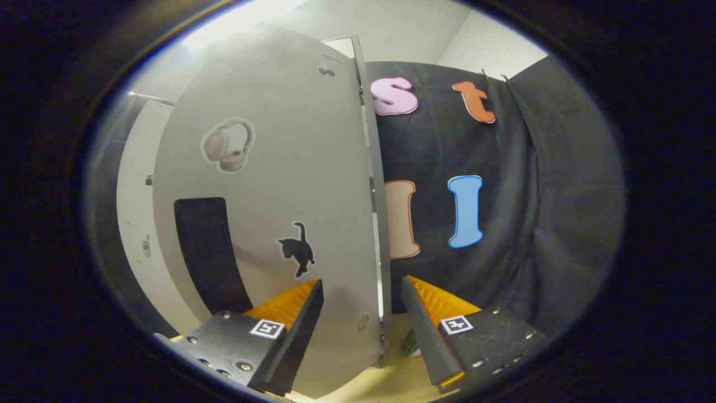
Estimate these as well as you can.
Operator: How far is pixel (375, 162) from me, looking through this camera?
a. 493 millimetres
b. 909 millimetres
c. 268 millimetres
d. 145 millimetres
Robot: c
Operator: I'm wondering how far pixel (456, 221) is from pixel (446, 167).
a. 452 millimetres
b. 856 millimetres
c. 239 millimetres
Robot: c
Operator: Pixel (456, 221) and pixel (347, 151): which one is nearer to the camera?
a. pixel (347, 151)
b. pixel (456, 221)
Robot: a
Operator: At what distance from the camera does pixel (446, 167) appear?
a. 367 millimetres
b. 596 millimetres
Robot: b
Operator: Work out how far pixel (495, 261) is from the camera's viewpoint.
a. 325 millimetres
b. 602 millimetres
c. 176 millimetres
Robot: b
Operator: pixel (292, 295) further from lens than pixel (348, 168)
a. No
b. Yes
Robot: a
